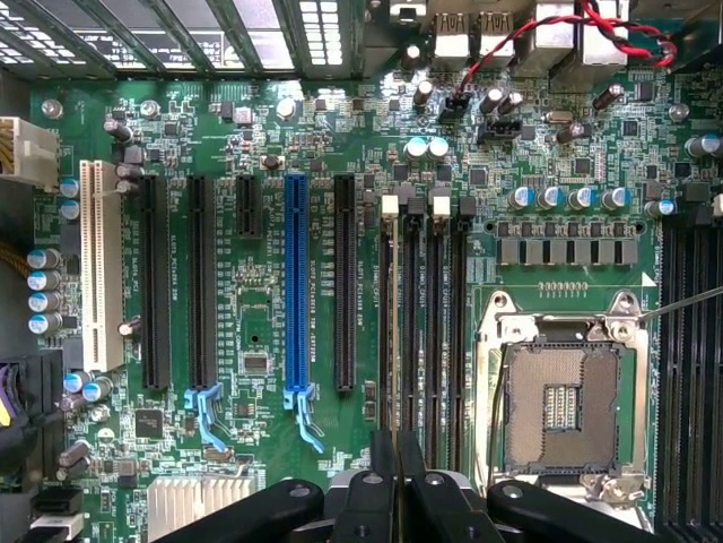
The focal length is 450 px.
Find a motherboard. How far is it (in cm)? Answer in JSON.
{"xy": [297, 268], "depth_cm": 19.2}
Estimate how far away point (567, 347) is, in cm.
19.6
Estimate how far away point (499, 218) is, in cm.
19.5
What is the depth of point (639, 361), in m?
0.20
